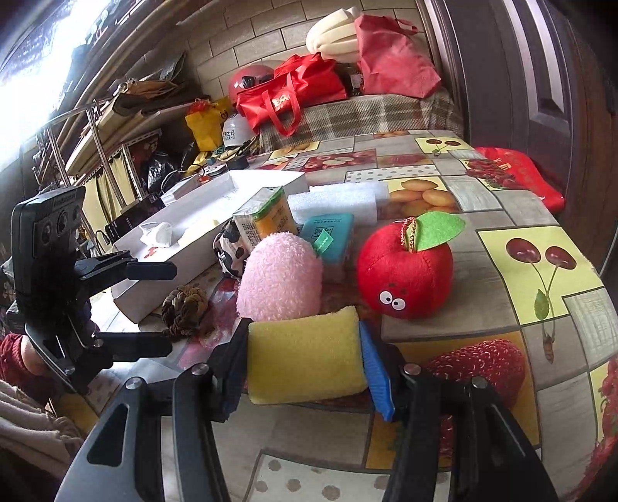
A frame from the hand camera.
Looking at this photo, what's the depth of the spot at 358,307?
Answer: About 0.170 m from the camera.
Looking at this photo, what's the depth of the spot at 284,453?
Answer: About 0.099 m from the camera.
Looking at this photo, what's the depth of the spot at 426,293?
Answer: About 0.125 m from the camera.
Looking at this photo, what's the depth of the spot at 499,316?
Answer: About 0.122 m from the camera.
